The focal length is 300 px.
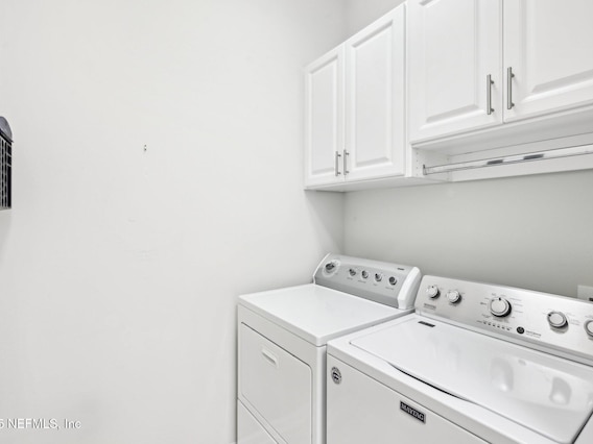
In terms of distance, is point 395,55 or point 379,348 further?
point 395,55

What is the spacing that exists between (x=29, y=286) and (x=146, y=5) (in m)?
1.36

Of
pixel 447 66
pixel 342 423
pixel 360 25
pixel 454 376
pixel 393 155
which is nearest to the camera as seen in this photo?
pixel 454 376

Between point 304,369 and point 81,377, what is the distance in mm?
986

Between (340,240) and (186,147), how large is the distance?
1.20m

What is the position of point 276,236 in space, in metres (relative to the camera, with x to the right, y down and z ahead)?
(-0.12, 0.09, 1.85)

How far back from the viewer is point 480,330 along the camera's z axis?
1.13 m

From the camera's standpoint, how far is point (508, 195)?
131 centimetres

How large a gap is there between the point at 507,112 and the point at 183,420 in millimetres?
1956

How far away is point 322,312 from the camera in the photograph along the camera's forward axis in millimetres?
1375

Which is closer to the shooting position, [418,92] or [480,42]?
[480,42]

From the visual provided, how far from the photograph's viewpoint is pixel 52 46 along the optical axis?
4.15ft

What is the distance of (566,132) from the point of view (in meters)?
1.08

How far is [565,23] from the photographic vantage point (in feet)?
2.88

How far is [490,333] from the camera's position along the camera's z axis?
1105 mm

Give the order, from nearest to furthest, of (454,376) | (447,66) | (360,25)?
1. (454,376)
2. (447,66)
3. (360,25)

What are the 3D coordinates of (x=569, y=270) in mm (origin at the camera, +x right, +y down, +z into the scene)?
(1048, 187, 1152)

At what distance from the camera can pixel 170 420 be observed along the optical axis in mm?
1512

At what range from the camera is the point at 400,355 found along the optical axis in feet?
3.13

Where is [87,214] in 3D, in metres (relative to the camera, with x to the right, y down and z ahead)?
(-0.92, -0.03, 1.34)

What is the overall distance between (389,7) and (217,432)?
2.59m

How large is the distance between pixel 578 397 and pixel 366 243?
132 centimetres
